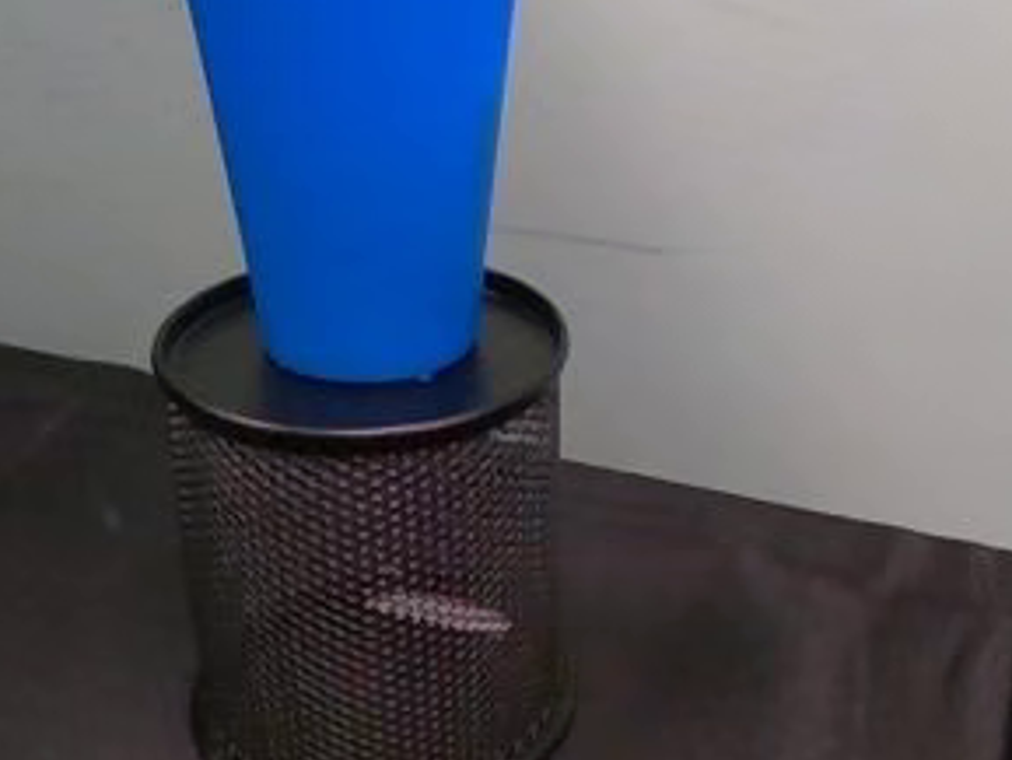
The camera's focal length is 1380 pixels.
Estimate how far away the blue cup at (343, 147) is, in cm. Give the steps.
Real span ≈ 5.0 cm
Opposite edges: (222, 147), (495, 147)
Span in pixels = 495 - 222 = 273 px
Depth = focal length * real span / span in pixels = 1380 * 5.0 / 273 = 25.3 cm
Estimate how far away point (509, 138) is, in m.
0.731
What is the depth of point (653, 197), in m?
0.724
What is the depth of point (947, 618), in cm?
37.4
